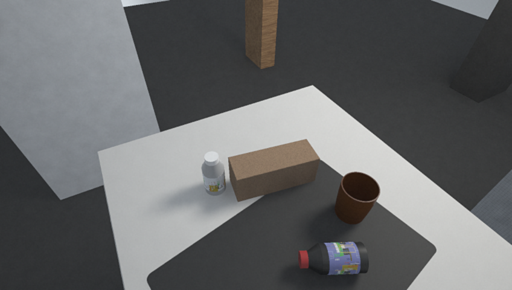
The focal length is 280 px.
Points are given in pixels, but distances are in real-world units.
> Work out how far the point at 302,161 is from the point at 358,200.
14.4 centimeters.
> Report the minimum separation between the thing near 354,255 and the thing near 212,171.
21.8 centimeters.
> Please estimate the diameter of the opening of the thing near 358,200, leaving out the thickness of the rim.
7.2 centimeters.
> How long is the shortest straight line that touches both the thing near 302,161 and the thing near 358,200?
6.9 centimeters.
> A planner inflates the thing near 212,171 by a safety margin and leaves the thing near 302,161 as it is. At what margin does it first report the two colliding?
1.3 centimeters.
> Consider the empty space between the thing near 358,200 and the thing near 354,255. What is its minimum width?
5.4 centimeters.
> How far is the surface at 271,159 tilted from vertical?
90°.
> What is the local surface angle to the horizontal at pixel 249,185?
90°.
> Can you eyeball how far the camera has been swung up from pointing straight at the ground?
46°.
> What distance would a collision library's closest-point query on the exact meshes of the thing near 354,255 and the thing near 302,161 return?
15.7 centimeters.
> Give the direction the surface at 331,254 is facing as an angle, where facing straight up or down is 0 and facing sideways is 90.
10°.
